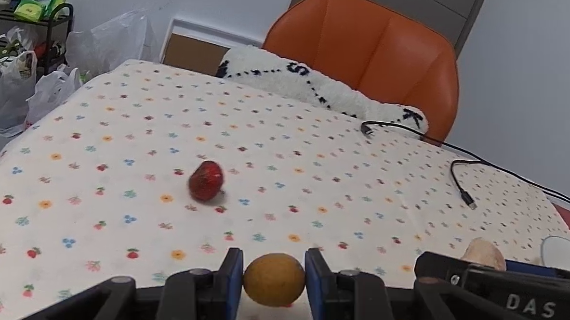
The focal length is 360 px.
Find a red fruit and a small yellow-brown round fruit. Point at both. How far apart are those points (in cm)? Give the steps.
Red fruit: at (206, 180), depth ≈ 22.7 cm
Small yellow-brown round fruit: at (274, 279), depth ≈ 13.3 cm
Difference in the image plane ≈ 5.6 cm
Depth difference = 22.7 - 13.3 = 9.4 cm
Total distance = sqrt(difference in the image plane^2 + depth difference^2) = sqrt(5.6^2 + 9.4^2) = 10.9 cm
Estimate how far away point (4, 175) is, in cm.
18.4
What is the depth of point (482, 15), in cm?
143.0
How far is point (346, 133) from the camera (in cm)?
41.7
